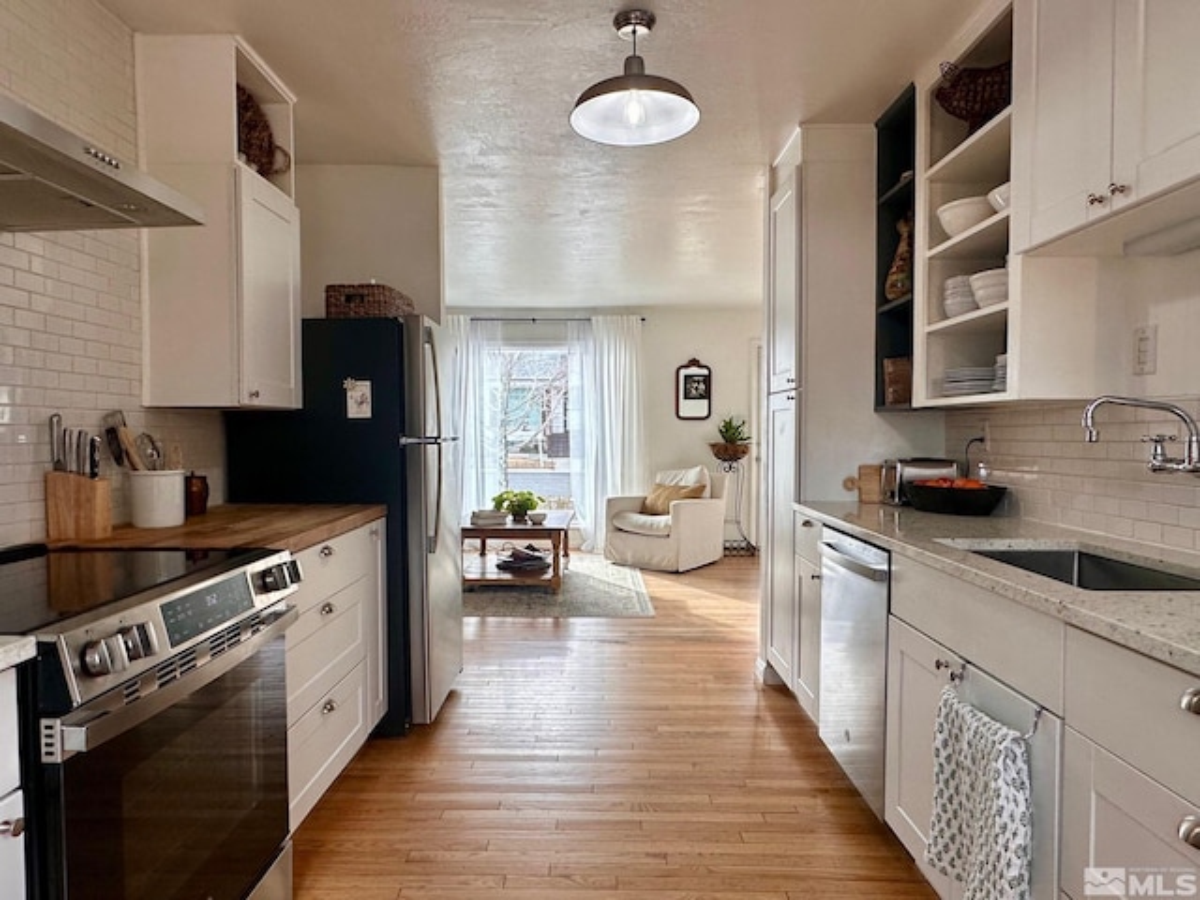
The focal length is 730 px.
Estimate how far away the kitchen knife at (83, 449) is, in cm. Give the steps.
Edge pixels: (83, 428), (80, 474)
Actual size across the view ~ 12.6 cm
Size in the image = sqrt((83 - 80)**2 + (474 - 428)**2) = 46 px
Distance = focal length * actual size / size in the image = 730 * 12.6 / 46 = 200.0 cm
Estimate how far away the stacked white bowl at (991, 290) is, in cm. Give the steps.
Edge pixels: (988, 270), (988, 306)
Actual size across the view ~ 11.0 cm
Size in the image = 306 - 270 = 36 px
Distance = focal length * actual size / size in the image = 730 * 11.0 / 36 = 223.1 cm
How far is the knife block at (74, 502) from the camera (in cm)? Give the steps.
Edge pixels: (72, 472), (72, 543)
Actual size across the view ~ 18.7 cm
Size in the image = 543 - 472 = 71 px
Distance = focal length * actual size / size in the image = 730 * 18.7 / 71 = 192.3 cm
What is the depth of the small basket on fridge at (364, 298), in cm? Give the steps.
Edge pixels: (324, 301), (412, 300)
Actual size across the view ~ 35.1 cm
Size in the image = sqrt((412 - 324)**2 + (301 - 300)**2) = 88 px
Distance = focal length * actual size / size in the image = 730 * 35.1 / 88 = 291.2 cm
